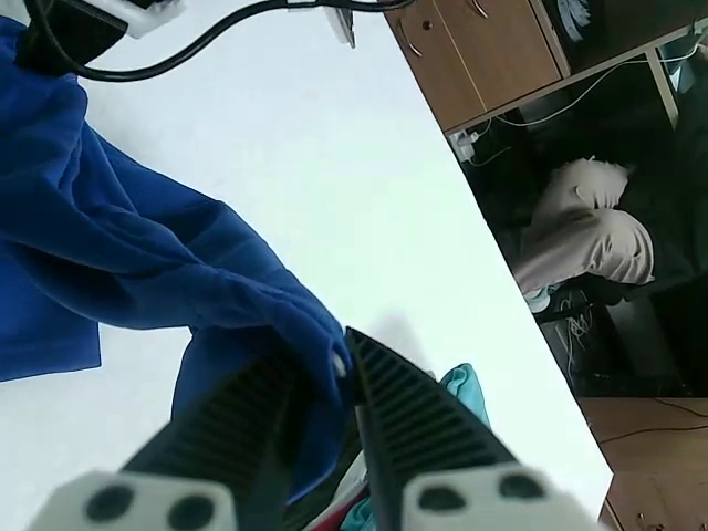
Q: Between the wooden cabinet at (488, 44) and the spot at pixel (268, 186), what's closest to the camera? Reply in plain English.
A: Of the wooden cabinet at (488, 44) and the spot at pixel (268, 186), the camera is closer to the spot at pixel (268, 186).
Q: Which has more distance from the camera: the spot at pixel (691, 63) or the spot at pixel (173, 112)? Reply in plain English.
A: Between the spot at pixel (173, 112) and the spot at pixel (691, 63), the greater distance from the camera belongs to the spot at pixel (691, 63).
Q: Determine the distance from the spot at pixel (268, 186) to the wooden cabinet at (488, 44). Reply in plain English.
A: The spot at pixel (268, 186) and the wooden cabinet at (488, 44) sit about 93.8 centimetres from each other.
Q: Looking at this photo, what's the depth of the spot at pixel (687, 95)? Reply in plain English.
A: From the lens, the spot at pixel (687, 95) is about 130.4 centimetres away.
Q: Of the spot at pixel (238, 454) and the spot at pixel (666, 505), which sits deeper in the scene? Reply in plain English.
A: Of the spot at pixel (238, 454) and the spot at pixel (666, 505), the more remote from the camera is the spot at pixel (666, 505).
